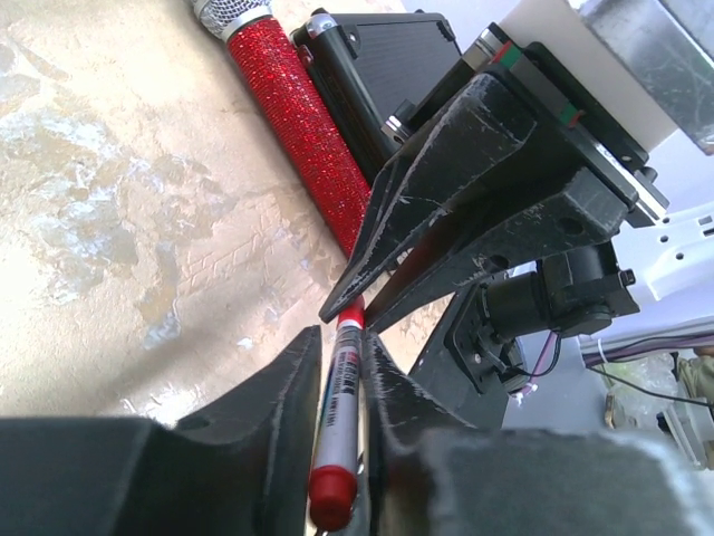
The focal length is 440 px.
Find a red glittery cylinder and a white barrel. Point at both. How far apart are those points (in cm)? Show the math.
Red glittery cylinder: at (296, 112), depth ≈ 29.3 cm
White barrel: at (340, 413), depth ≈ 10.6 cm
Offset in the image plane ≈ 14.8 cm
Depth offset = 29.3 - 10.6 = 18.7 cm
Distance = √(offset in the image plane² + depth offset²) = √(14.8² + 18.7²) = 23.8 cm
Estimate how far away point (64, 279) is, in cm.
18.2
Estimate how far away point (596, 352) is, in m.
0.72
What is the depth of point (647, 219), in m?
0.14
